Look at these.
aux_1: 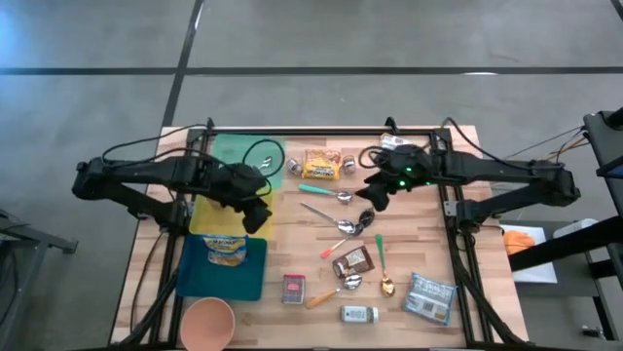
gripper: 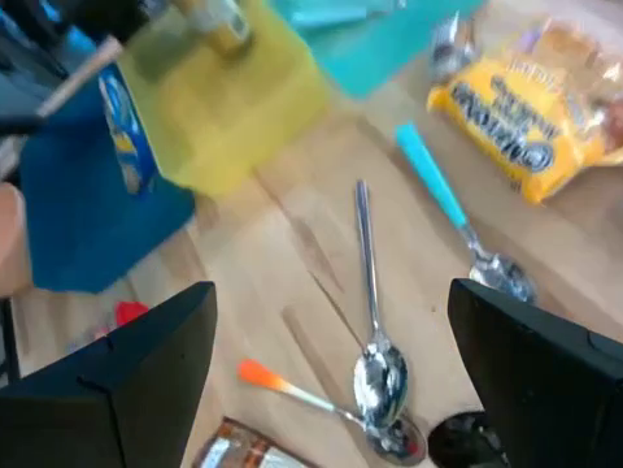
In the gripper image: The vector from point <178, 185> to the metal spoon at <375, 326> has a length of 234 millimetres.
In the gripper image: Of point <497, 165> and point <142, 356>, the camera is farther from point <497, 165>.
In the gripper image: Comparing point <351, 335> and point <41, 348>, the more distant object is point <41, 348>.
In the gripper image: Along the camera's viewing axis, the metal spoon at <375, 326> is 332 millimetres out.
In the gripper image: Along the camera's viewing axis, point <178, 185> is 415 millimetres out.
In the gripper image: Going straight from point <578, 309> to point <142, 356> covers 299 millimetres.
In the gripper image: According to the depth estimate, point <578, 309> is 283 millimetres from the camera.
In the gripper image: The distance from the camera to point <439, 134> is 372 millimetres.
